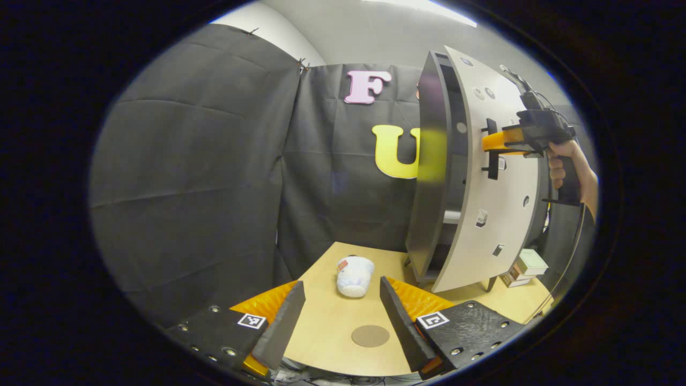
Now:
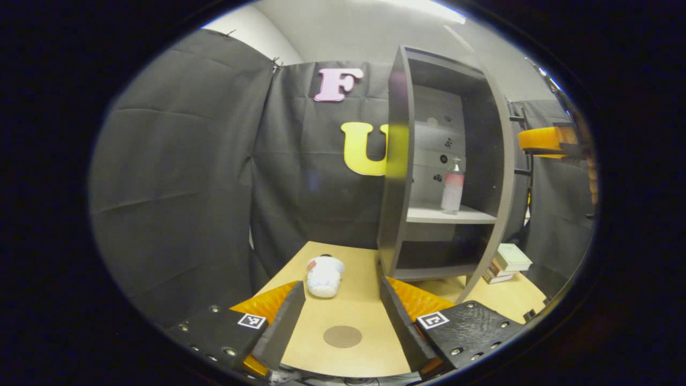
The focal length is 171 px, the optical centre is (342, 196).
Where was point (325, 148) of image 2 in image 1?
[356, 149]
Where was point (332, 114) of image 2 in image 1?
[363, 116]
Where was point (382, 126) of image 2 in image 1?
[413, 130]
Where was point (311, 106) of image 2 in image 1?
[341, 107]
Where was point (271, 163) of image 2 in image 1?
[302, 163]
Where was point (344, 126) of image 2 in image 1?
[375, 129]
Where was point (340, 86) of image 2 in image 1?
[369, 88]
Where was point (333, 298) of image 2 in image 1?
[361, 298]
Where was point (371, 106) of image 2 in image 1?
[401, 110]
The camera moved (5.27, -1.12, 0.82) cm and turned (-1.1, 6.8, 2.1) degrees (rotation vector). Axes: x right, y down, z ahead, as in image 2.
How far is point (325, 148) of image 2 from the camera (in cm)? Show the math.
Match in image 1: (356, 149)
Lens distortion: too large to triangulate
Estimated depth: about 84.8 cm
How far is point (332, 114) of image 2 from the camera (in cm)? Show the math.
Match in image 1: (363, 116)
Lens distortion: too large to triangulate
Estimated depth: about 83.7 cm
